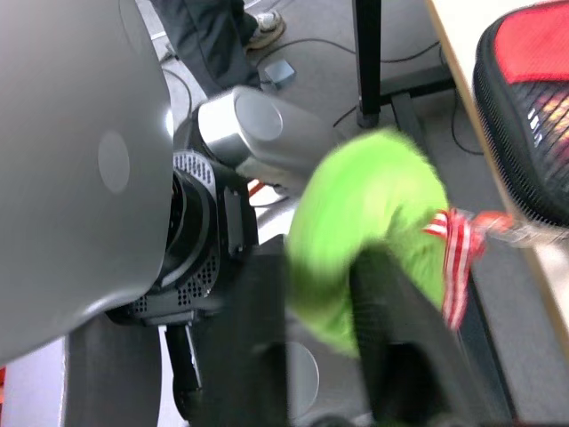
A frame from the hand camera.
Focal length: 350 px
From the camera, how far is the green fuzzy charm @ (370,231)? Answer: 86 mm
distance camera pixel (82,231) Answer: 96 mm
how far away is pixel (84,257) from the camera in this shot Answer: 98 mm
what is distance of pixel (77,129) to the camera Answer: 93 mm
Which lies at the greater depth: pixel (83,205) or pixel (506,116)? Answer: Pixel (506,116)
Is pixel (404,306) more distant from the camera than 120 mm? True or false? Answer: False
Looking at this photo, what's the depth of pixel (106,189)? Answer: 103 mm
